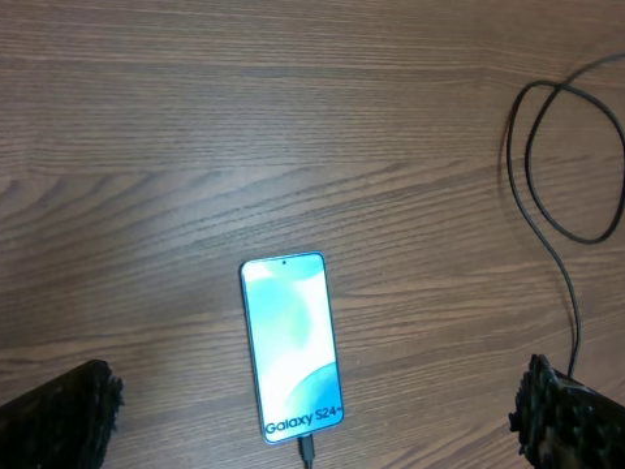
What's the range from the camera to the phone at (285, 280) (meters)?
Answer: ~0.369 m
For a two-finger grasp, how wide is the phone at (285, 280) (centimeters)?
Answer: ~7.3 cm
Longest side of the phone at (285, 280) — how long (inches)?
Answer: ~6.2 in
